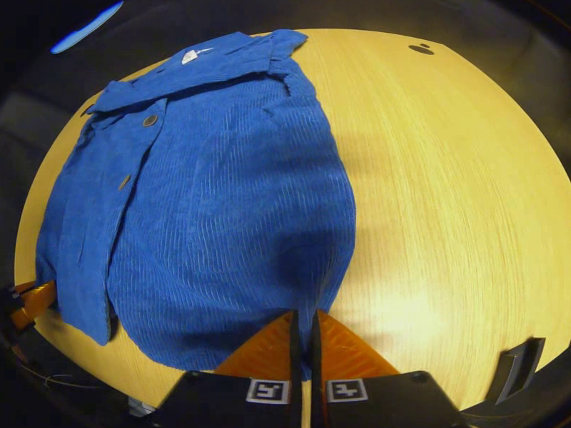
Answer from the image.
[request] Please report the distance between the lens and the garment seen at [215, 205]. [cm]
[reply] 16.5
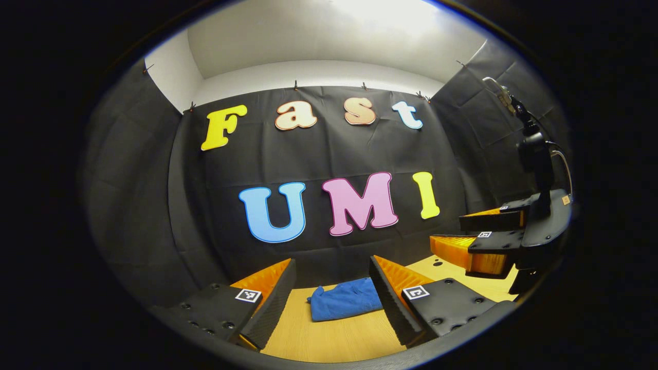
[request] Please report the distance between the lens and the spot at pixel [209, 172]. [cm]
[reply] 75.8
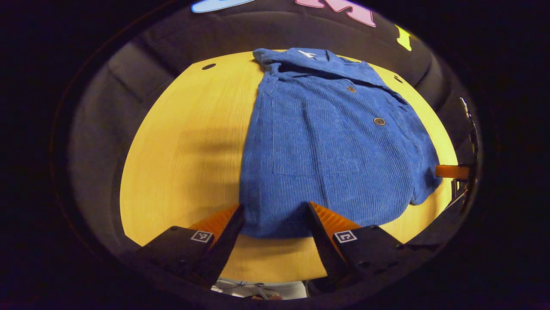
[request] Please report the distance between the lens and the spot at pixel [195, 66]. [cm]
[reply] 38.6
